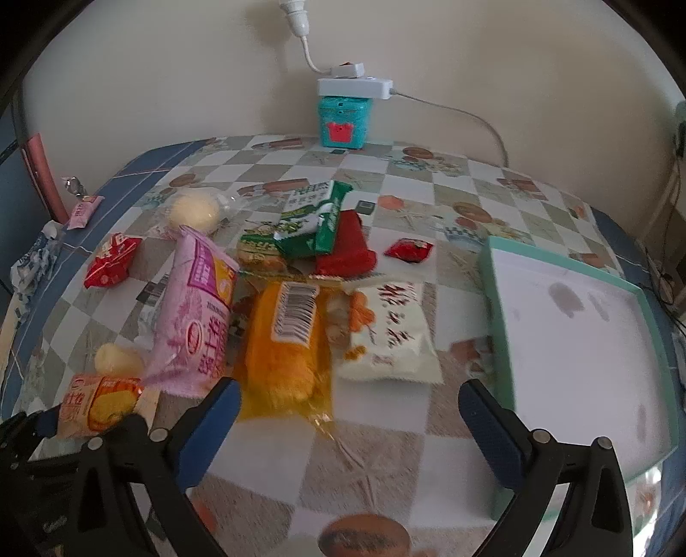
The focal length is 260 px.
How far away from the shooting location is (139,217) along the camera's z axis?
0.920 ft

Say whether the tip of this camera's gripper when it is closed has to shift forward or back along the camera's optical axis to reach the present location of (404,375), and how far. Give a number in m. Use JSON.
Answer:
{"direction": "forward", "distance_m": 0.024}

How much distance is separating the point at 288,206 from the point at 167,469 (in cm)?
20.3

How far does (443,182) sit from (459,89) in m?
0.199

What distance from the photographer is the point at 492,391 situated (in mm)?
160

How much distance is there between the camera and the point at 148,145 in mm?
471

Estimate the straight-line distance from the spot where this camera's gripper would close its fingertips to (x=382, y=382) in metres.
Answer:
0.046

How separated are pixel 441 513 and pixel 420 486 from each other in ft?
0.079

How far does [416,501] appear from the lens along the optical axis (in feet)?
0.393

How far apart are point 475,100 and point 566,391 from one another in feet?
1.481

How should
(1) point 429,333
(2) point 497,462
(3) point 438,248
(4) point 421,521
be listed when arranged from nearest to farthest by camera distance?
(2) point 497,462 < (4) point 421,521 < (1) point 429,333 < (3) point 438,248

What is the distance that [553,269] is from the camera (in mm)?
221

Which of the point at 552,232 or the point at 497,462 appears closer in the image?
the point at 497,462

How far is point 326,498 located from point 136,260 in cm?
30.2

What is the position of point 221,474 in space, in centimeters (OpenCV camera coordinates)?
(-7.8, 10.7, 12.4)

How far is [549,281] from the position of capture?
0.732ft

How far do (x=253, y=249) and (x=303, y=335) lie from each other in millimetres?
104

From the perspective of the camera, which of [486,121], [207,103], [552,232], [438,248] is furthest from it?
[207,103]

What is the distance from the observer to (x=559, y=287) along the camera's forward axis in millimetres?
219

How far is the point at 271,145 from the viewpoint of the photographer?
40.1 cm

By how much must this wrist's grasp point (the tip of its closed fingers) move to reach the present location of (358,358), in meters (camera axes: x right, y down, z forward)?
(0.006, -0.002, 0.028)

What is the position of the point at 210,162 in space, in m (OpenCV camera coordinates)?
(-0.239, -0.245, 0.369)

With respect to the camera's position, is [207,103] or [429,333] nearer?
[429,333]

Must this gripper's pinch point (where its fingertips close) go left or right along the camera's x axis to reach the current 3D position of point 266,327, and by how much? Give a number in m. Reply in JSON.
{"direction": "left", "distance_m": 0.046}

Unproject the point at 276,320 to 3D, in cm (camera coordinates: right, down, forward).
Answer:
(-4.0, 1.0, 14.4)

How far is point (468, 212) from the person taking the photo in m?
0.285
